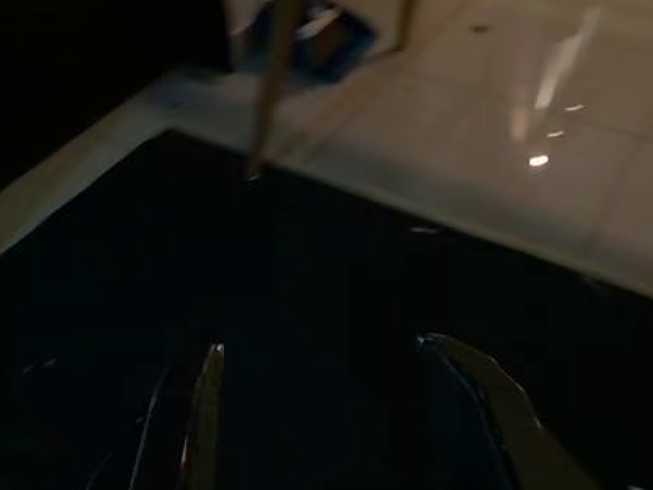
distance camera to pixel [592, 317]:
102.2 cm
sensor-to-pixel [13, 378] distance:
91.2 cm
pixel [526, 257] camera depth:
111.5 cm
depth at pixel [64, 365]:
92.9 cm
depth to pixel [8, 479]:
82.0 cm
